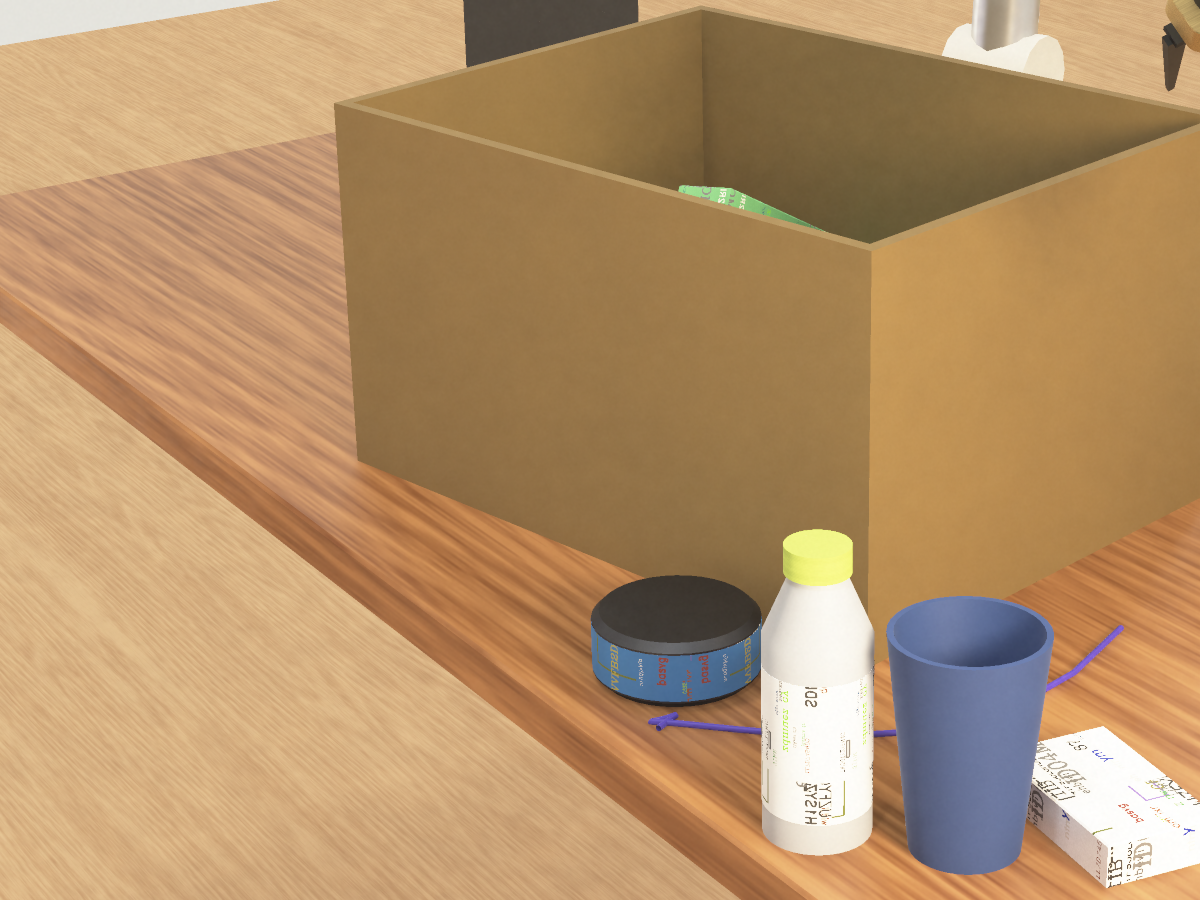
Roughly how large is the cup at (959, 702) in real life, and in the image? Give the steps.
Actual size ≈ 12.0 cm
Endpoints: (934, 868), (975, 596)
Size in the image = √((975 - 934)² + (868 - 596)²) = 275 px
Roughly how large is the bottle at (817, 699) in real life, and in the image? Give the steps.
Actual size ≈ 14.5 cm
Endpoints: (817, 530), (817, 854)
Size in the image = 854 - 530 = 324 px
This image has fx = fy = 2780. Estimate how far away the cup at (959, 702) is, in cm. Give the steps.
Depth = focal length × actual size / size in the image = 2780 × 12.0 / 275 = 121.3 cm
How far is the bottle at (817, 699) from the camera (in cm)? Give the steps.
Depth = focal length × actual size / size in the image = 2780 × 14.5 / 324 = 124.4 cm
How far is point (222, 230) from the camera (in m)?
2.077
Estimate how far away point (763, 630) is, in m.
1.210
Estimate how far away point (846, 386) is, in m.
1.343
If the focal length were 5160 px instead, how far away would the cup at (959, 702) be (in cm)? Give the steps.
Depth = focal length × actual size / size in the image = 5160 × 12.0 / 275 = 225.2 cm
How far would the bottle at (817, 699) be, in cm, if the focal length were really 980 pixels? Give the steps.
Depth = focal length × actual size / size in the image = 980 × 14.5 / 324 = 43.9 cm
